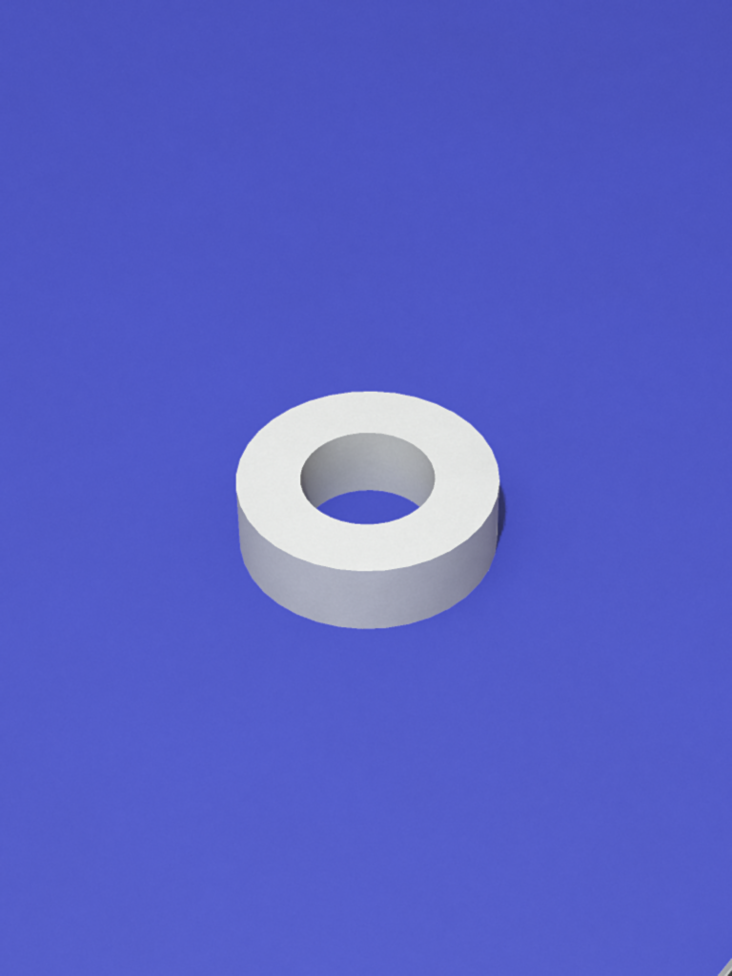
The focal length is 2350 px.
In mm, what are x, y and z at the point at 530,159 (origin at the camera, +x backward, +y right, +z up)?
(-682, 48, 95)

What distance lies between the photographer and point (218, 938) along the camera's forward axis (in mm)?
483

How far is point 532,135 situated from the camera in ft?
2.265

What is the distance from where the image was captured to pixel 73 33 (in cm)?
73.3

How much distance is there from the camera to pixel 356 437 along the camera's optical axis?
0.568m

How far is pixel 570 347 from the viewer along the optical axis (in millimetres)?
620

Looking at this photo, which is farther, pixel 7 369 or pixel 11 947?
pixel 7 369

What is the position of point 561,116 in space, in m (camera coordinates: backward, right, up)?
(-0.697, 0.058, 0.110)

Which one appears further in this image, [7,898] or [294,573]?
[294,573]

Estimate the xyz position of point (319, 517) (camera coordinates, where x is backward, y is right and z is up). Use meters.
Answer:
(-0.546, -0.011, -0.007)

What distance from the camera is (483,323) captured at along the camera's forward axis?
627 millimetres

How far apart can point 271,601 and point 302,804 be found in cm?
6.2

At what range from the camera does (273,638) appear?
0.544 metres

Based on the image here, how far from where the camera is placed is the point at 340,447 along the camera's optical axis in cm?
56.9

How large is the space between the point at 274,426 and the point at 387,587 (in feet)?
0.185

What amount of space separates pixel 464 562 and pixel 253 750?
0.068m

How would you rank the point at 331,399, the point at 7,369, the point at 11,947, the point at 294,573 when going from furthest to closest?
the point at 7,369, the point at 331,399, the point at 294,573, the point at 11,947

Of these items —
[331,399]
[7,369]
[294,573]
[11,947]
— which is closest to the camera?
[11,947]

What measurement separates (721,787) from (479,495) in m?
0.091

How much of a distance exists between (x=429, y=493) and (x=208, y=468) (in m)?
0.058

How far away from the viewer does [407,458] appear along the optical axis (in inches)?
22.40

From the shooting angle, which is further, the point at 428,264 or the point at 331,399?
the point at 428,264

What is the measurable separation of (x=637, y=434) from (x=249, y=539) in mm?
109
